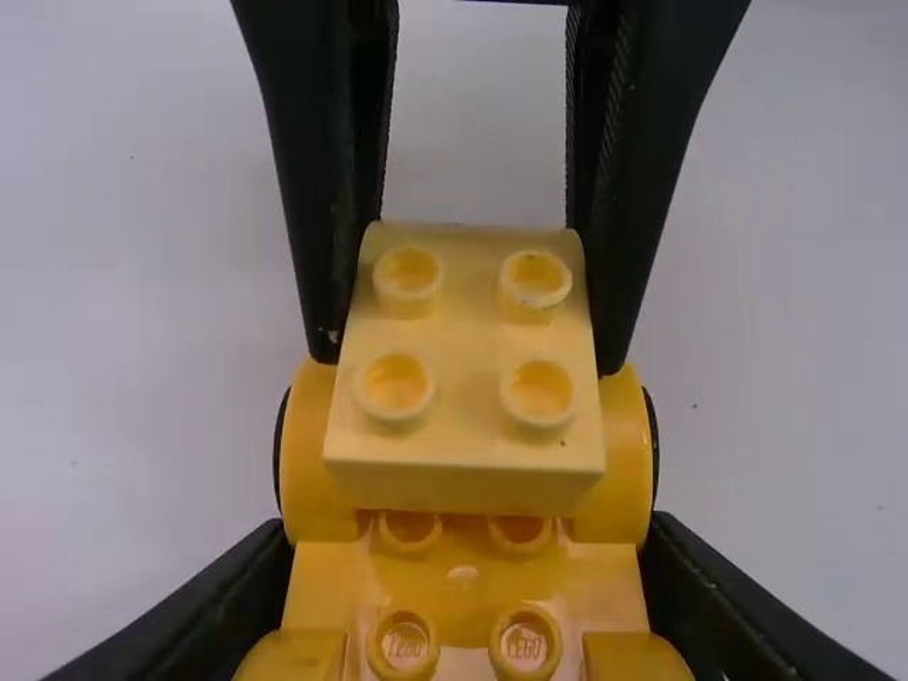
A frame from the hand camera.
Looking at the pale yellow block, how wide is it?
Answer: 33 millimeters
What depth would a depth sensor at the camera report for the pale yellow block?
Answer: 70 millimeters
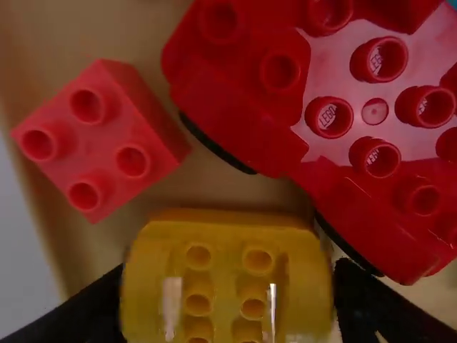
Looking at the red two-by-two brick, how wide is it?
Answer: 37 millimeters
What depth would a depth sensor at the camera report for the red two-by-two brick?
Answer: 71 millimeters
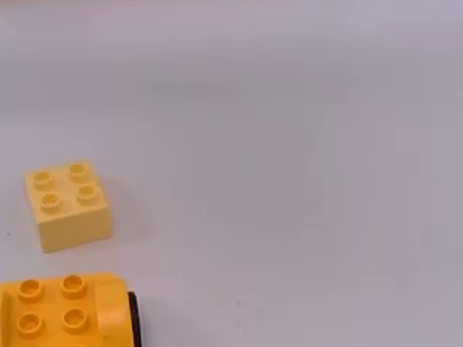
Looking at the yellow block, how wide is it?
Answer: 32 millimeters
What depth would a depth sensor at the camera report for the yellow block?
Answer: 254 millimeters
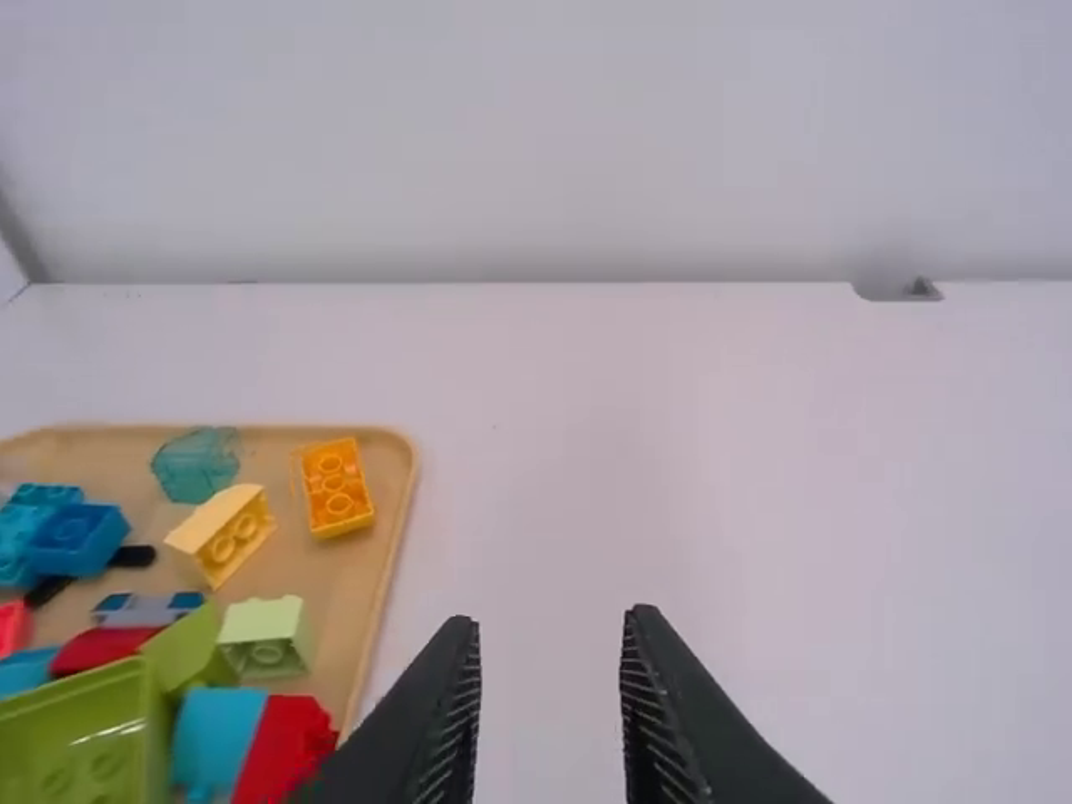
Looking at the pale yellow brick near 223,533, how wide is it?
Answer: 36 millimeters
What depth would a depth sensor at the camera report for the pale yellow brick near 223,533?
Answer: 324 millimeters
